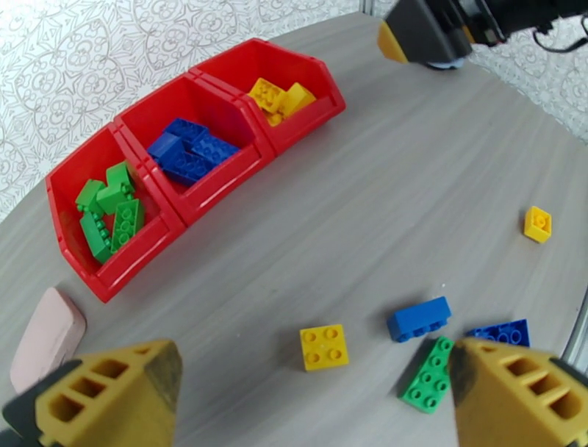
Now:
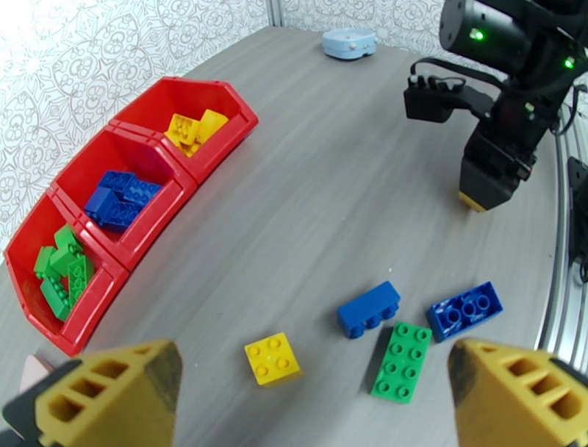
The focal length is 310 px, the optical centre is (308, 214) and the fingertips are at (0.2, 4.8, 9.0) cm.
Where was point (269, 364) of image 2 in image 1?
[321, 353]
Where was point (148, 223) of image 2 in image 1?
[218, 183]
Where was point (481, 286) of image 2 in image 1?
[518, 321]
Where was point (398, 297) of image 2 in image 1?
[449, 314]
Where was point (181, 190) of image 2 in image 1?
[259, 158]
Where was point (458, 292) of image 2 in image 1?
[496, 322]
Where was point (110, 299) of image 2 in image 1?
[159, 250]
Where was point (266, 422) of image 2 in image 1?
[295, 405]
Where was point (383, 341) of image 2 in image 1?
[424, 351]
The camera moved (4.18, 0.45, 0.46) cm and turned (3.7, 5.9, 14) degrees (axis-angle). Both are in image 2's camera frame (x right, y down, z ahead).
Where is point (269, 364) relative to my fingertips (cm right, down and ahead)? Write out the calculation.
In image 1: (321, 353)
Lens distortion: too large to triangulate
Depth ≈ 19.8 cm
Right of the camera ≈ -2.8 cm
Down from the camera ≈ 10.7 cm
Offset = (right, down, depth) - fingertips = (-2.8, 10.7, 19.8) - (0.2, 4.8, 9.0) = (-3.0, 5.9, 10.8) cm
If I closed now, would that point be between the fingertips? no
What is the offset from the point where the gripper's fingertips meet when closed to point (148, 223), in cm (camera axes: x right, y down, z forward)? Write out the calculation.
In image 1: (218, 183)
Lens distortion: too large to triangulate
Depth ≈ 28.3 cm
Right of the camera ≈ -16.3 cm
Down from the camera ≈ 1.0 cm
Offset = (right, down, depth) - fingertips = (-16.3, 1.0, 28.3) - (0.2, 4.8, 9.0) = (-16.5, -3.8, 19.3) cm
If I closed now, would that point be between the fingertips? no
